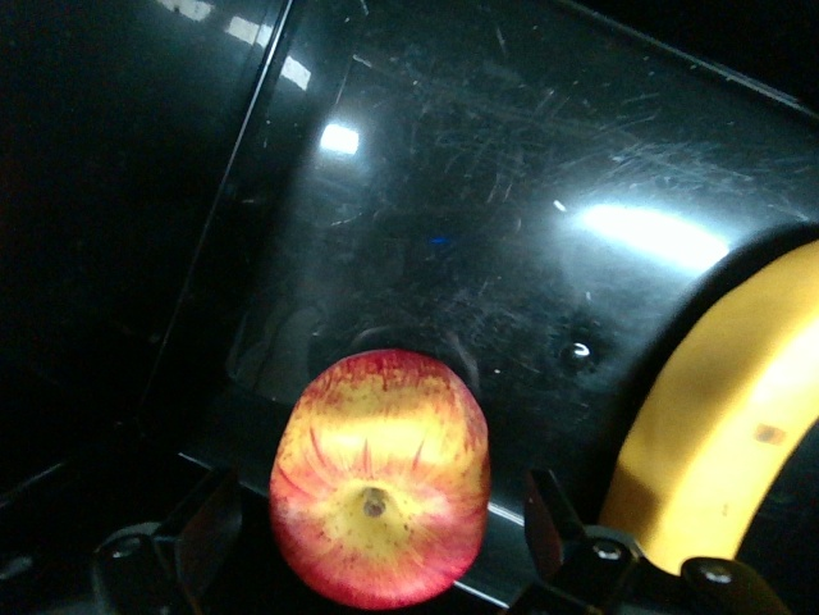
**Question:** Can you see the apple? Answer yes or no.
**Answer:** yes

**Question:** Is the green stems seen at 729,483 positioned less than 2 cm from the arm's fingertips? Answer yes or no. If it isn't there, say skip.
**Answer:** skip

